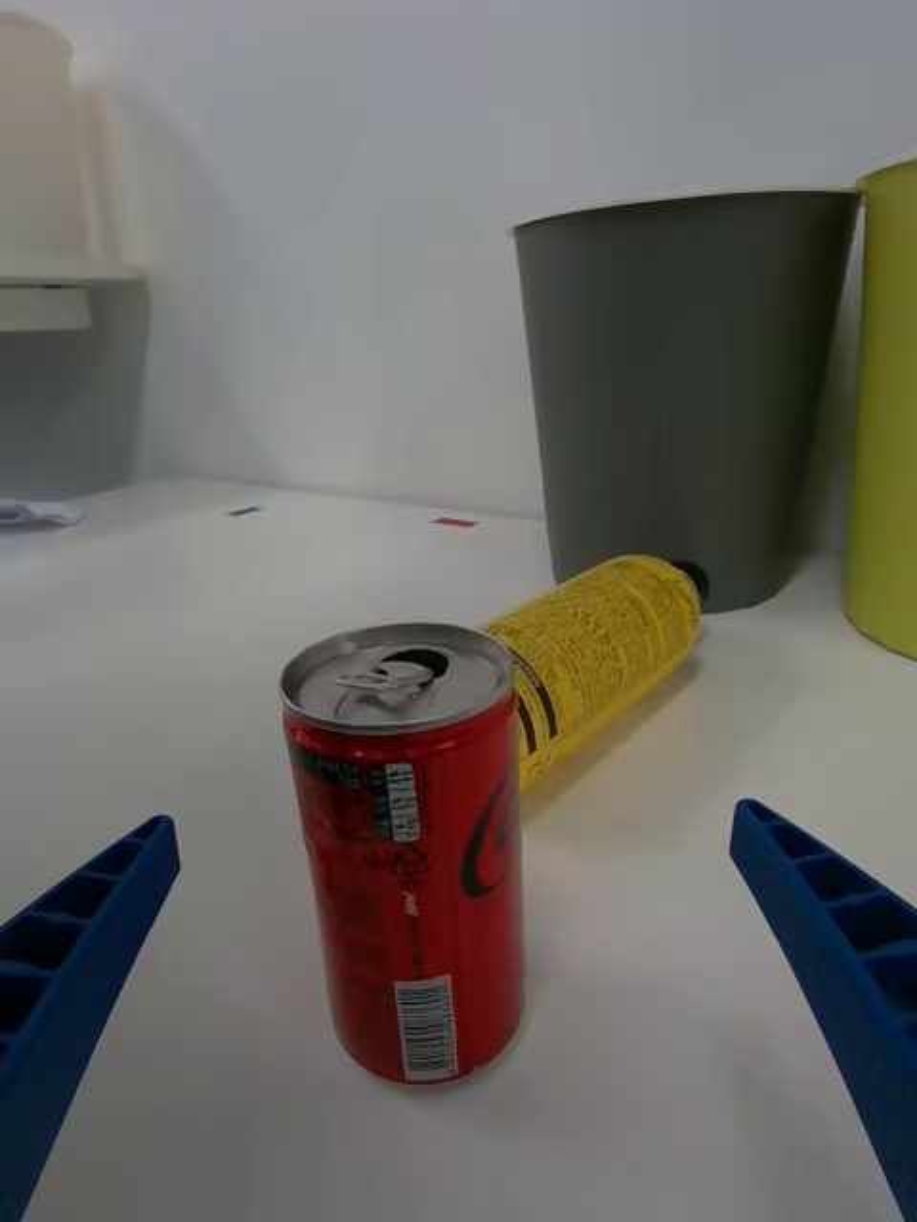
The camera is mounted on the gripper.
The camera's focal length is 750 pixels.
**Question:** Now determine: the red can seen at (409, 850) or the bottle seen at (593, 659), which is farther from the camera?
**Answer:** bottle

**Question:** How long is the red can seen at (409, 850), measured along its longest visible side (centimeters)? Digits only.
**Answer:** 10.9

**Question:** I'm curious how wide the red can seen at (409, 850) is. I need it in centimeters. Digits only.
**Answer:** 4.7

